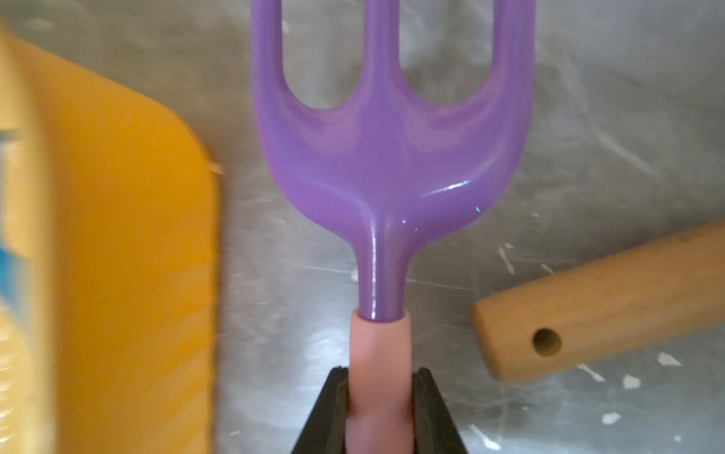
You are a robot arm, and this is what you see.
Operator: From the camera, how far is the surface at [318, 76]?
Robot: 0.113 m
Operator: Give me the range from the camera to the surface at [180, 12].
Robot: 0.125 m
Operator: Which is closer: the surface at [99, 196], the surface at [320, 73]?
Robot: The surface at [99, 196]
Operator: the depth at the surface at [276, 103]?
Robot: 0.077 m
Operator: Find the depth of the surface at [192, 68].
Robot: 0.125 m
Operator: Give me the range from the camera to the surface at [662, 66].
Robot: 0.088 m
